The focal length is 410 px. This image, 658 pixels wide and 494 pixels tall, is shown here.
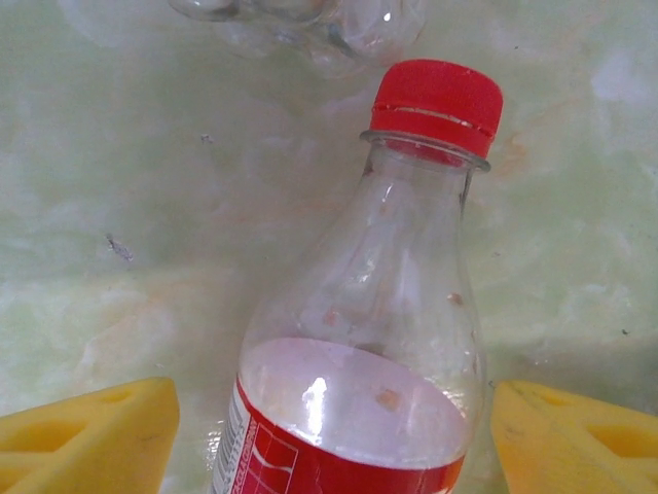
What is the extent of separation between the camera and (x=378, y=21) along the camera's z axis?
8.4 cm

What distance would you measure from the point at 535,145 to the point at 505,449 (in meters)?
0.095

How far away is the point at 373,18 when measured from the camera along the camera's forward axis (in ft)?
0.272

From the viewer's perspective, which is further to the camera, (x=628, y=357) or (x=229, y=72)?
(x=628, y=357)

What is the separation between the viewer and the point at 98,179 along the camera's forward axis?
0.125 meters

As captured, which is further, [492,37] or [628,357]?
[628,357]

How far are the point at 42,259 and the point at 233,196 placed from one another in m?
0.064

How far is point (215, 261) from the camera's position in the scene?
132 millimetres

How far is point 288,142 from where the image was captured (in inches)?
5.03

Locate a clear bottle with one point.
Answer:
(360,310)

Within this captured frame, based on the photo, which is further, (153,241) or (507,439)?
(153,241)

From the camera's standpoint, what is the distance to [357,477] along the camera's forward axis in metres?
0.079

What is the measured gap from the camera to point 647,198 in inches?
5.50

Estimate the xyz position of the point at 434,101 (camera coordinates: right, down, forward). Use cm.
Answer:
(2.3, -3.2, 8.8)

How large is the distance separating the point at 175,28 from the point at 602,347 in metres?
0.181

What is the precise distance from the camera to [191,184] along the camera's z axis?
127 mm

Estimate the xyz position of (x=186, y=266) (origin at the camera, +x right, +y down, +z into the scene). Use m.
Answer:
(-0.046, 0.006, 0.131)
